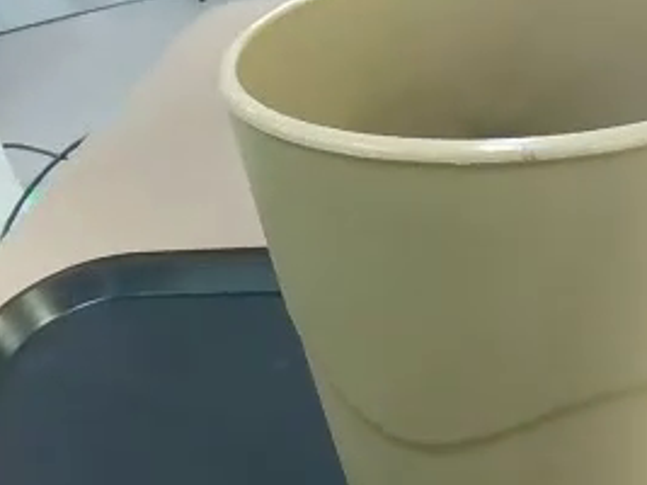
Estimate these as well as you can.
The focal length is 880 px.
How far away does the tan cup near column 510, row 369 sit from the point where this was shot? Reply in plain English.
The range from the camera to the tan cup near column 510, row 369 is 11.4 centimeters.
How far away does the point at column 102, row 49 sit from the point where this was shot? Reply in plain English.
The range from the camera to the point at column 102, row 49 is 349.6 centimeters.
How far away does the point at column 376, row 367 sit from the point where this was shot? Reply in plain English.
The range from the camera to the point at column 376, row 367 is 12.2 centimeters.
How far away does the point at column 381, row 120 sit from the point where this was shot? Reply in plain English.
The range from the camera to the point at column 381, row 120 is 17.0 centimeters.
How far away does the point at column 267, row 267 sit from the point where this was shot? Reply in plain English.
The range from the camera to the point at column 267, row 267 is 36.3 centimeters.
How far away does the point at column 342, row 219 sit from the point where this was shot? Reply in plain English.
The range from the camera to the point at column 342, row 219 is 10.7 centimeters.
